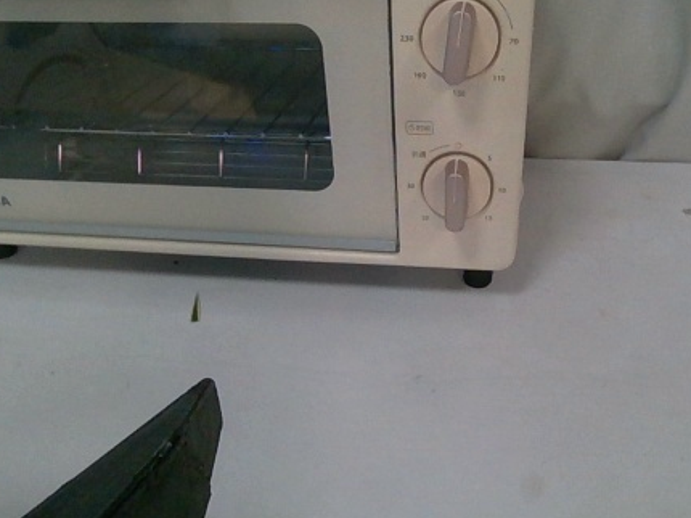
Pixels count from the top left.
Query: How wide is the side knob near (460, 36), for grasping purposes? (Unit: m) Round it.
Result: 0.04m
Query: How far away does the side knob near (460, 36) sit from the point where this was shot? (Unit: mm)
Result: 280mm
